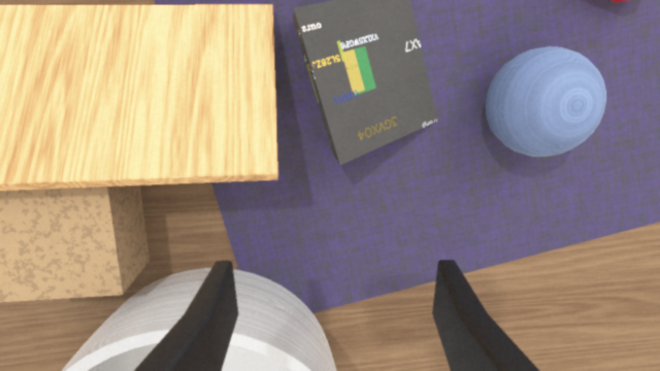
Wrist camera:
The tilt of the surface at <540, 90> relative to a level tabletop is 37°.
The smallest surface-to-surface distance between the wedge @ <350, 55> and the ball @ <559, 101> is 20 mm.
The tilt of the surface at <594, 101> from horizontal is 21°.
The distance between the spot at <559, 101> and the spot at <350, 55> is 76 mm.
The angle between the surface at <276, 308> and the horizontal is 87°.
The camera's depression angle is 76°.
